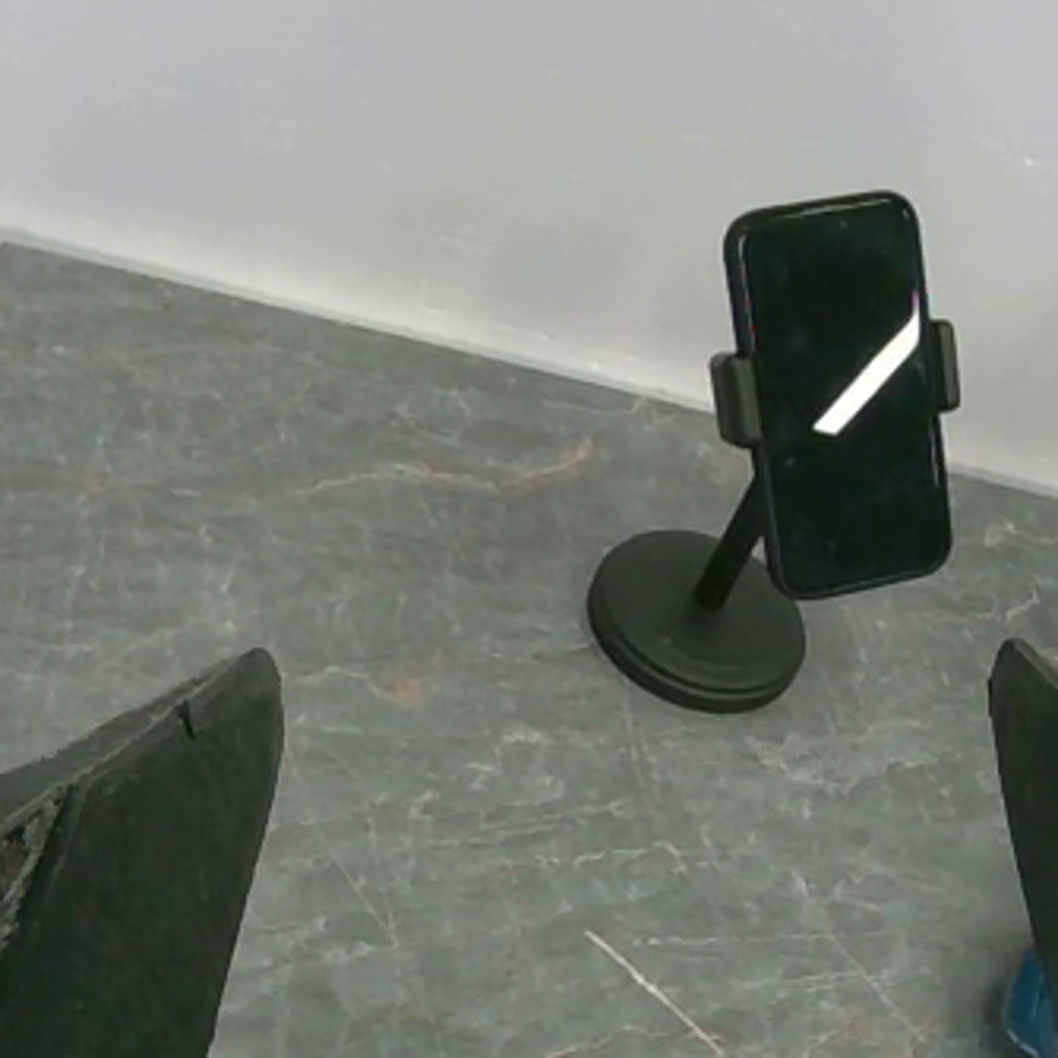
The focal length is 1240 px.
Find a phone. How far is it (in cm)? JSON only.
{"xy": [825, 270], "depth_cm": 45.9}
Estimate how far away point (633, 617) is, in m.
0.599
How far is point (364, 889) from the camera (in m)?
0.471
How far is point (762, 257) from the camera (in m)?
0.454
